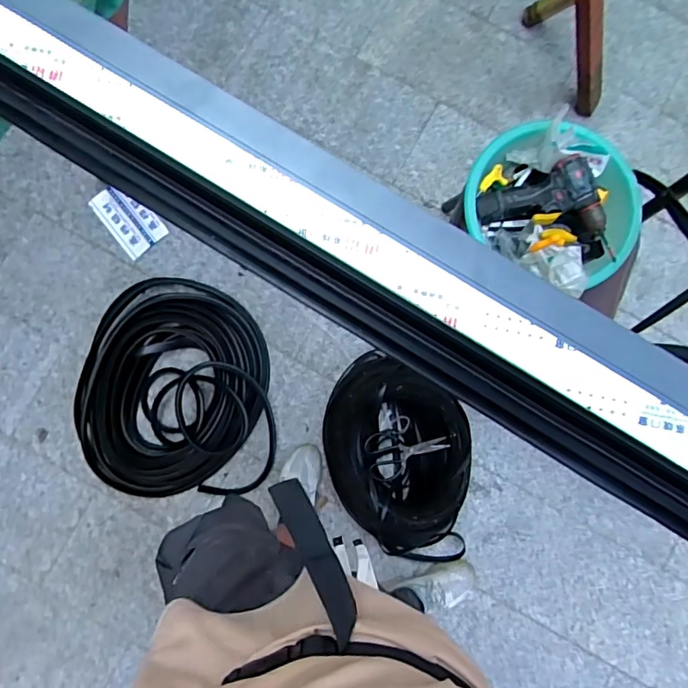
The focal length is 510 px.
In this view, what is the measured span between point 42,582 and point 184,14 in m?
1.691

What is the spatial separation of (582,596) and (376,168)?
1.350 meters

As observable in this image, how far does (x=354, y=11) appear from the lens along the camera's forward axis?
5.200 ft

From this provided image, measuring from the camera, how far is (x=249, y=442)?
1411 millimetres

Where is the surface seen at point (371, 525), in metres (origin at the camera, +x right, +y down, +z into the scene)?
(0.069, 0.450, 1.255)

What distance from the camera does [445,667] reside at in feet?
1.302

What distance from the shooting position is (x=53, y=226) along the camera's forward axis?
1.476 m

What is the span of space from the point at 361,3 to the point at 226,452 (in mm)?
1430

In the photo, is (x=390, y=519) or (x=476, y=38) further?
(x=476, y=38)

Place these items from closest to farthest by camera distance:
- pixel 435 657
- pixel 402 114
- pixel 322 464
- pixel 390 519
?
pixel 435 657 → pixel 390 519 → pixel 322 464 → pixel 402 114

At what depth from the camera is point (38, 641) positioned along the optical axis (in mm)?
1348

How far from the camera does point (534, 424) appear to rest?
331 millimetres

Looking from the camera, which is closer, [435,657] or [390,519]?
[435,657]

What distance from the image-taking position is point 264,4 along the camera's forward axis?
157.0 cm

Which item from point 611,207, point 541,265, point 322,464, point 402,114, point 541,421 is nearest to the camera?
point 541,421

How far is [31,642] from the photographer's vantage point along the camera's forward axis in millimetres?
1345

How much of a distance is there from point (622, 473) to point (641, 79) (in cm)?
169.4

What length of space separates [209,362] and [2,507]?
688 mm

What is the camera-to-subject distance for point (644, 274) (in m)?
1.491

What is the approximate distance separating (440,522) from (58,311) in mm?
1209

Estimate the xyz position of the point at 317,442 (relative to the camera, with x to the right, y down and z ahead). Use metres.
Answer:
(-0.073, 0.271, 1.398)

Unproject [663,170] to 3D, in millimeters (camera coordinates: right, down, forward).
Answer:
(989, -537, 1565)

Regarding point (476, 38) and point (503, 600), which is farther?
point (476, 38)
